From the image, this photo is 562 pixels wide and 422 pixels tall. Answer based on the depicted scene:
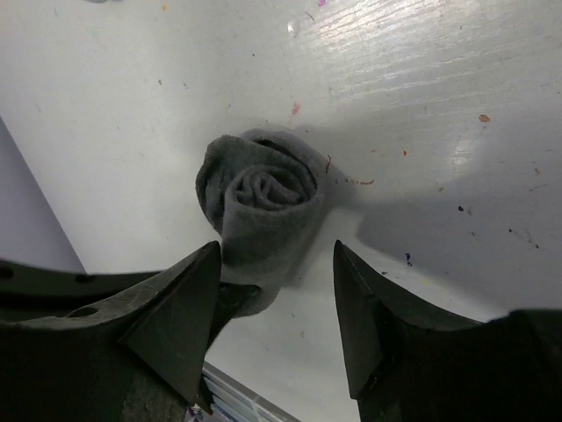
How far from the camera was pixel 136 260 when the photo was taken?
1.296 ft

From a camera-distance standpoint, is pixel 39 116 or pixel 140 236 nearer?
pixel 140 236

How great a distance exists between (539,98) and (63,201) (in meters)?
0.575

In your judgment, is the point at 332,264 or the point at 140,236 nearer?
the point at 332,264

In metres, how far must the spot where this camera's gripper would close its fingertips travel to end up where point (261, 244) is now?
0.014

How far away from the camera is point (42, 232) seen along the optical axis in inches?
24.18

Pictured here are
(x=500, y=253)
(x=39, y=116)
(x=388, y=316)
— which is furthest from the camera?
(x=39, y=116)

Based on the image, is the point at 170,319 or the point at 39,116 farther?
the point at 39,116

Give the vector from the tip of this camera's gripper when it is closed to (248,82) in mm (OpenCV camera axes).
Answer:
(-13, -77, 9)

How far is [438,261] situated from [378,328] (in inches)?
2.86

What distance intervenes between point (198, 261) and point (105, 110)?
215 millimetres

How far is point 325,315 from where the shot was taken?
199mm

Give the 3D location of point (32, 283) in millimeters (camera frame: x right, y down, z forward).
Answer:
(-117, 34, 156)

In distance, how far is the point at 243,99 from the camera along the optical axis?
16.6cm

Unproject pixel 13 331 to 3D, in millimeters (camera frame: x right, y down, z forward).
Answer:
(-34, 15, 42)

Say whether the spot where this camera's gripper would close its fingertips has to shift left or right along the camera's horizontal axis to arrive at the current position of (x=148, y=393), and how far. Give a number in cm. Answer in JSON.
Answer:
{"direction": "left", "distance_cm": 2.6}

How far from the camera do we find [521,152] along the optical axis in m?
0.100

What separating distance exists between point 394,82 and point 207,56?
9.8cm

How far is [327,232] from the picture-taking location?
0.551ft

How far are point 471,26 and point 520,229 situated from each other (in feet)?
0.207

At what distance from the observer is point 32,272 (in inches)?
6.34

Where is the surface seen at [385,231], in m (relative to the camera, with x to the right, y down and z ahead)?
(0.041, 0.009, 0.145)

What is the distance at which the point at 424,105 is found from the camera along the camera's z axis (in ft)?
0.367

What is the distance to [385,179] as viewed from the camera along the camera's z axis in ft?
0.438

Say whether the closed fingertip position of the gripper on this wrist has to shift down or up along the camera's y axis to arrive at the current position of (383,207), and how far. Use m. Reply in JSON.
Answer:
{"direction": "up", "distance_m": 0.019}

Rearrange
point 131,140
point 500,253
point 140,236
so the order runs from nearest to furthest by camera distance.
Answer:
point 500,253
point 131,140
point 140,236

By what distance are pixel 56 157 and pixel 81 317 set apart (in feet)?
1.453
